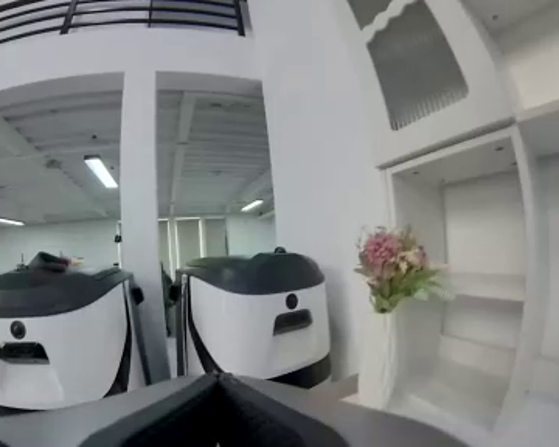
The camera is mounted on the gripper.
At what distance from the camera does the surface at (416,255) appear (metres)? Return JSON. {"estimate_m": 0.36}
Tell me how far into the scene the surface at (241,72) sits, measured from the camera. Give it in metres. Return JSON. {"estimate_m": 1.65}
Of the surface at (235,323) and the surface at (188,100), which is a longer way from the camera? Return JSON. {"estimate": "surface at (188,100)"}
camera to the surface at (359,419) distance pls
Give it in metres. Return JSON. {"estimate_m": 0.06}
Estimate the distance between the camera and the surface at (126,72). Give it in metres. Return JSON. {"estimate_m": 1.25}
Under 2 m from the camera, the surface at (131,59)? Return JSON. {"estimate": true}
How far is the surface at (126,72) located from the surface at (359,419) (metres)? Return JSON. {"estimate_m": 1.90}
